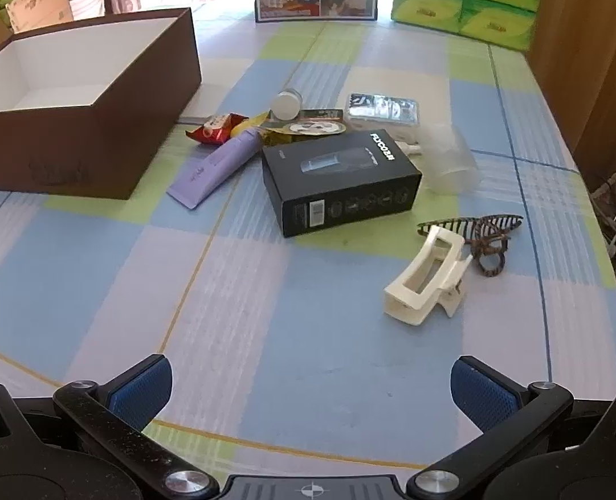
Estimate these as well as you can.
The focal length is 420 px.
- Tell me if the dark patterned clip at (481, 233) is nearer to the camera than 20 cm. Reply YES or NO.
- NO
- checking depth order, the point at (128, 18) or the point at (597, 11) nearer the camera?
- the point at (128, 18)
- Distance of the point at (424, 35) from camera < 30 cm? Reply YES or NO.
- NO
- Let me check the distance from the point at (406, 65) to the dark patterned clip at (481, 233).
- 35.8 cm
- How far off is the point at (439, 56) from the point at (203, 312)?
- 55.0 cm
